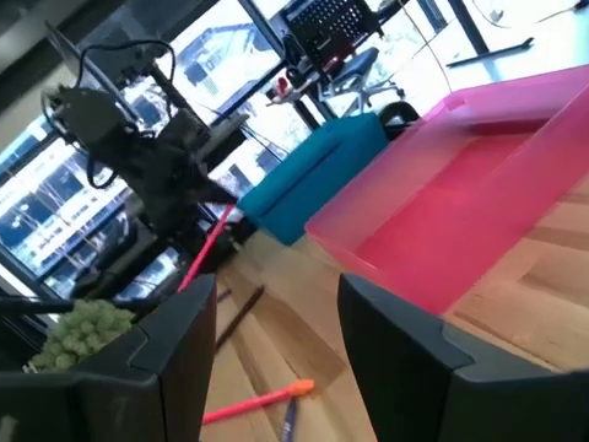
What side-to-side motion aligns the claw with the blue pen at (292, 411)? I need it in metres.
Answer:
0.031 m right
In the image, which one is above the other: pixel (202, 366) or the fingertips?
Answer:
the fingertips
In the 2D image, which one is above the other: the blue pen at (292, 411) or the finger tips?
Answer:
the finger tips
